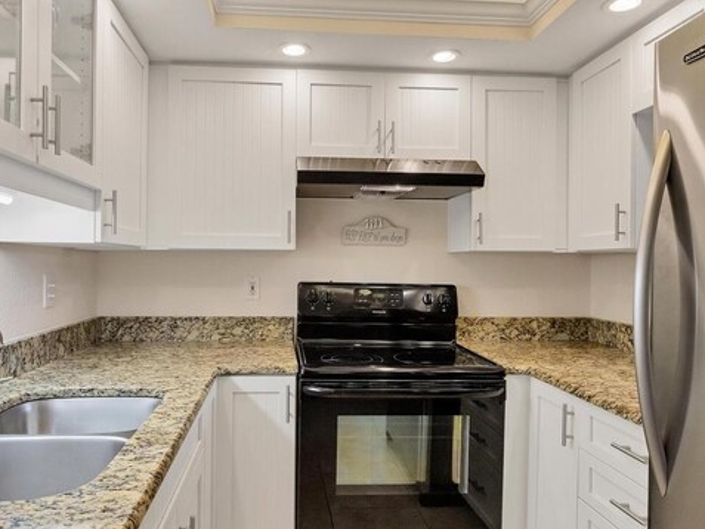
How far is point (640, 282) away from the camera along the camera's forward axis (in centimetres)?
114

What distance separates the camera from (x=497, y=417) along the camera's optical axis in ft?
6.62

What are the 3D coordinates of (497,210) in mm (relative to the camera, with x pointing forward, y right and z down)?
(2410, 642, -241)

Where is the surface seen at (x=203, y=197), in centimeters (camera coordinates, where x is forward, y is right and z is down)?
(223, -65, -29)

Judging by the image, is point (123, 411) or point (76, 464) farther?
point (123, 411)

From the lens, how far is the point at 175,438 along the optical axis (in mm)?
1108

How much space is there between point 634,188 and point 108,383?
6.40 ft

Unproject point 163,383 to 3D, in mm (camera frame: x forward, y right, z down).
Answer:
(1617, -597, 374)

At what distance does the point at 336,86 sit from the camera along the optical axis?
230 centimetres

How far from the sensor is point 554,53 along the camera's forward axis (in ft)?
7.28

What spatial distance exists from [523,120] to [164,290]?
1848 millimetres

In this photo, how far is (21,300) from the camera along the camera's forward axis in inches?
67.5

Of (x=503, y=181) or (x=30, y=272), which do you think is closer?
(x=30, y=272)

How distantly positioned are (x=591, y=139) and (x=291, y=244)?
1332mm

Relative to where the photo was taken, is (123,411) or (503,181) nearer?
(123,411)

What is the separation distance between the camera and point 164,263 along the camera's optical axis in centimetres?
249

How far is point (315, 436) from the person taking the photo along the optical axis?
1.91 metres

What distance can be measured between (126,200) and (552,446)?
5.79 feet

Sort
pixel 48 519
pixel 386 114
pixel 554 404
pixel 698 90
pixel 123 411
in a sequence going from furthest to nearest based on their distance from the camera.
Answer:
pixel 386 114, pixel 554 404, pixel 123 411, pixel 698 90, pixel 48 519

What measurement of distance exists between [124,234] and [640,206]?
74.7 inches

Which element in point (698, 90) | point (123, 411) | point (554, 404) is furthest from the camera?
point (554, 404)

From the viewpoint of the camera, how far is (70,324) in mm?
2105

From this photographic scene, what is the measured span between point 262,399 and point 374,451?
0.46 m
